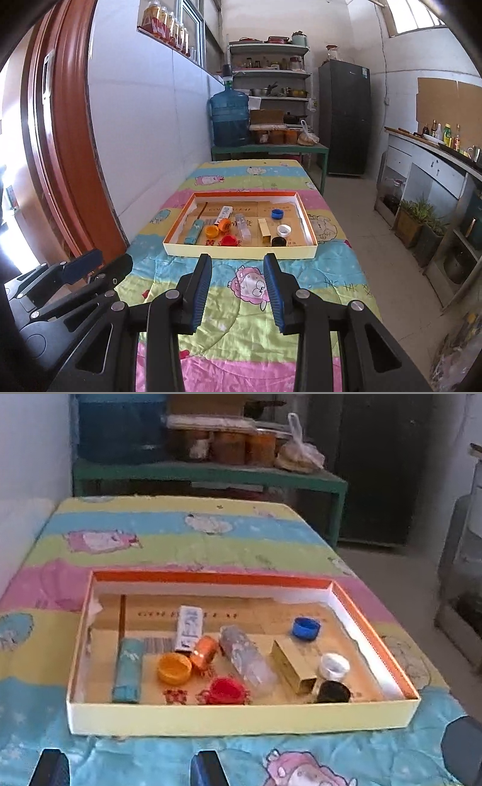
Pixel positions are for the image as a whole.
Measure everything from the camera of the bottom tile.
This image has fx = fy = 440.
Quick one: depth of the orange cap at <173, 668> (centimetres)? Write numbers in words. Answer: thirty-eight centimetres
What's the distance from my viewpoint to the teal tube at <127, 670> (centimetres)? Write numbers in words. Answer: thirty-six centimetres
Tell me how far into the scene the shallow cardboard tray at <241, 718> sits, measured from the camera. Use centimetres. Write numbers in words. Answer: thirty-two centimetres
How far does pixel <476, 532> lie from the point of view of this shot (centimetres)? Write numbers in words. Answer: one hundred fifty-one centimetres
